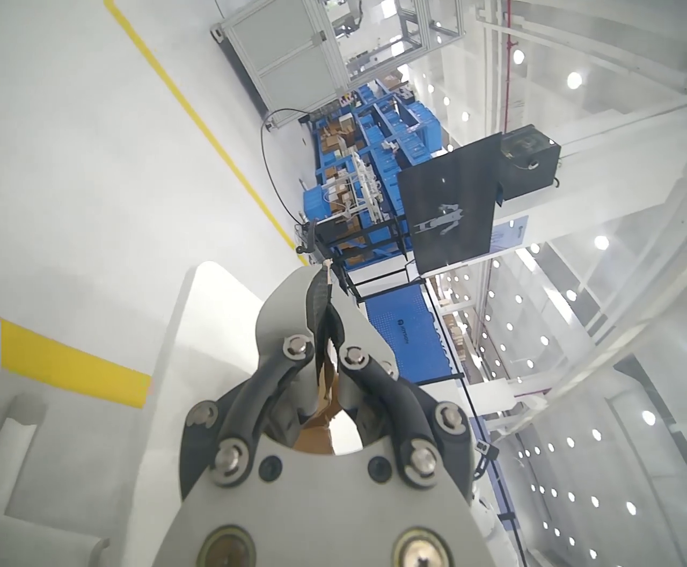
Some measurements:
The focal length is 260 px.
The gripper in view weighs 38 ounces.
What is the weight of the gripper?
38 ounces
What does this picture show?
A tilted view past a closed two-fingered gripper into a large white industrial space with yellow lines on the floor, blue containers, brown boxes and many ceiling lights.
i need the depth for the point at (408, 333)
Measure in m.
The camera is 3.66 m from the point at (408, 333).
How much distance separates the camera from the spot at (90, 260), in m?
I'd estimate 0.72 m.
How far is the black panel at (455, 214) from where the picture was taken, in m?
I'd estimate 2.36 m.
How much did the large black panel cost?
Can't tell from the photo.
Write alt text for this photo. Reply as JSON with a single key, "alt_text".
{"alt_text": "A grey robot gripper seen up close in a bright industrial hall, with yellow floor lines and blue equipment behind it."}
